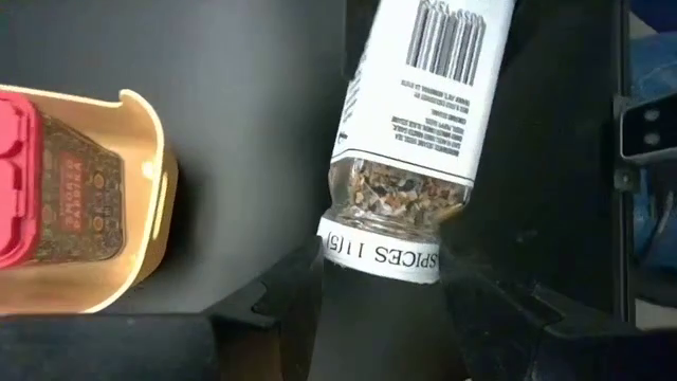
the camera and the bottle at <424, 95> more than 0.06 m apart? yes
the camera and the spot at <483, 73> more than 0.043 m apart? yes
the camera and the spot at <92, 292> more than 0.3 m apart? no
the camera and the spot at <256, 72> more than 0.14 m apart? yes
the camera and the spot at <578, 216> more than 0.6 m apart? no
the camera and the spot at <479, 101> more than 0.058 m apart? yes
